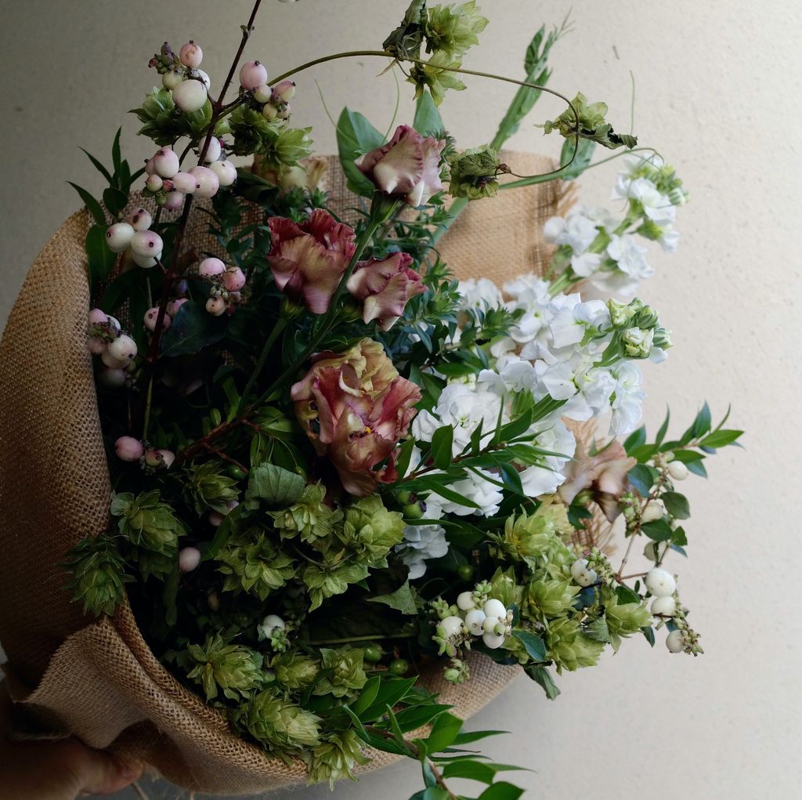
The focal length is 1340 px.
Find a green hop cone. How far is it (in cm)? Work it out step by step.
Location: (279, 723)
Edge pixels: (240, 707), (319, 738)
Size in the image = √((319 − 240)² + (738 − 707)²) = 85 px
Real size ≈ 4.0 cm
Depth = focal length × real size / size in the image = 1340 × 4.0 / 85 = 63.1 cm
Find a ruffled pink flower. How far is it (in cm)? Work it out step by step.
Location: (357, 412)
Edge pixels: (347, 352), (370, 493)
Size in the image = √((370 − 347)² + (493 − 352)²) = 143 px
Real size ≈ 6.3 cm
Depth = focal length × real size / size in the image = 1340 × 6.3 / 143 = 59.0 cm
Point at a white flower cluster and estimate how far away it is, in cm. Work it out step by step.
Location: (620, 237)
Edge pixels: (573, 274), (674, 175)
Size in the image = √((674 − 573)² + (274 − 175)²) = 141 px
Real size ≈ 8.3 cm
Depth = focal length × real size / size in the image = 1340 × 8.3 / 141 = 78.9 cm
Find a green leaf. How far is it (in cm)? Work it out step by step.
Location: (355, 147)
Edge pixels: (353, 111), (362, 196)
Size in the image = √((362 − 353)² + (196 − 111)²) = 85 px
Real size ≈ 4.6 cm
Depth = focal length × real size / size in the image = 1340 × 4.6 / 85 = 72.5 cm
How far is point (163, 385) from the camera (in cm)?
66.9
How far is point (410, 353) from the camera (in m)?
0.697
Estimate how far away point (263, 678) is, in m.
0.643
